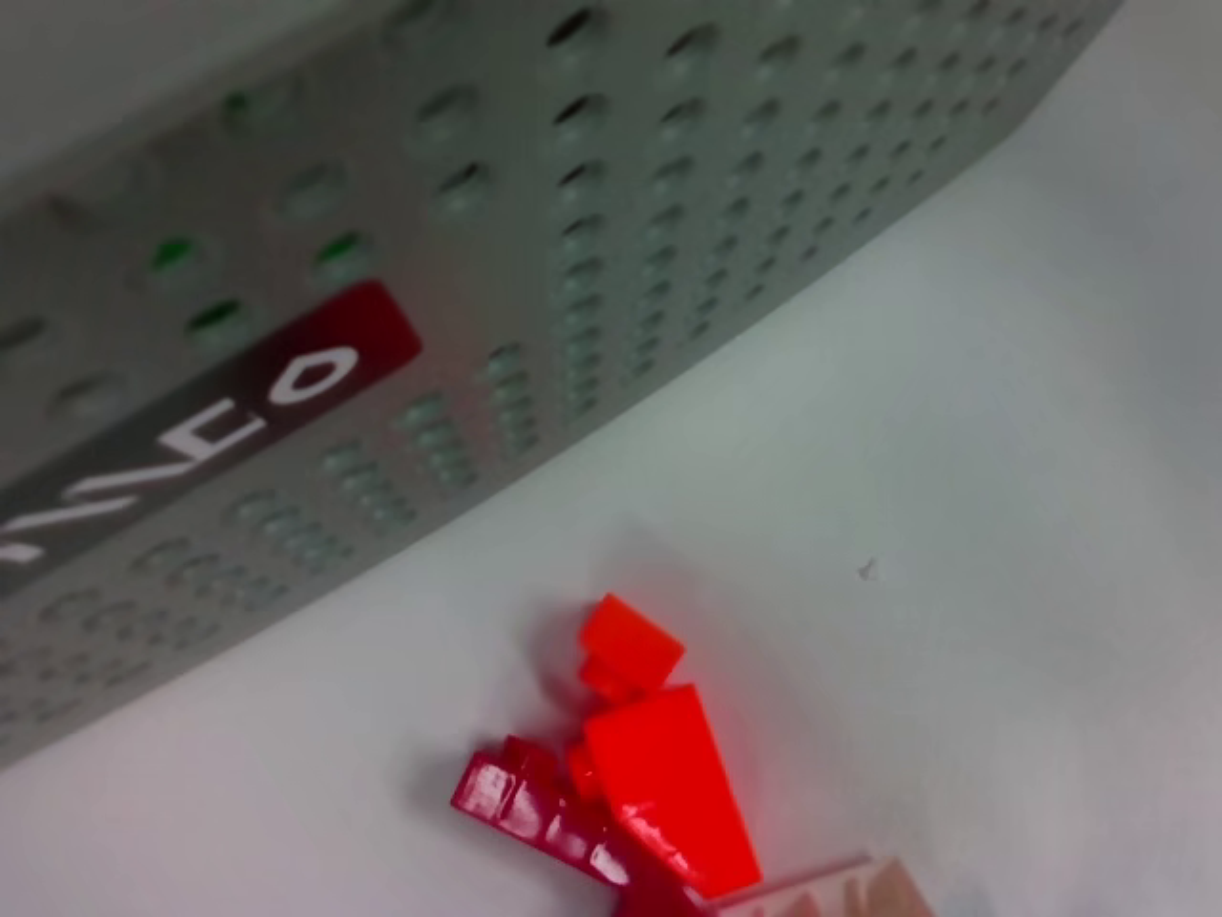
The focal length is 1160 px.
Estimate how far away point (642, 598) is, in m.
0.201
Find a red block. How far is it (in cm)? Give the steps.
Pixel: (652, 749)
Edge pixels: (618, 819), (728, 780)
Span in pixels = sqrt((728 - 618)**2 + (819 - 780)**2) = 117 px
True span ~ 1.8 cm
Distance = focal length * true span / span in pixels = 1160 * 1.8 / 117 = 17.8 cm
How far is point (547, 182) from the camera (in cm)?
9.4
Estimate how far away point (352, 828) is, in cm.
19.3
